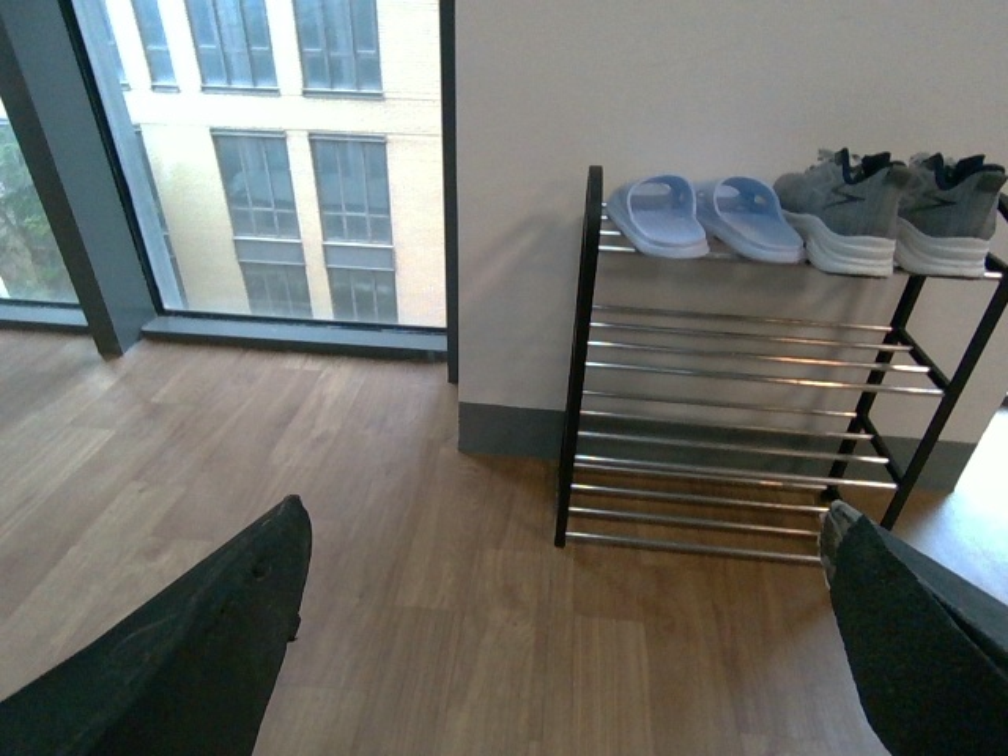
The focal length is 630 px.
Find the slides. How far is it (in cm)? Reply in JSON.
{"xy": [660, 214], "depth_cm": 76.6}
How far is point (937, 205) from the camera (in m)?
0.661
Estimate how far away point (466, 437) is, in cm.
115.2
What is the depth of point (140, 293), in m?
1.555
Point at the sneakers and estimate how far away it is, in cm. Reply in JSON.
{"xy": [843, 213], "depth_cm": 68.4}
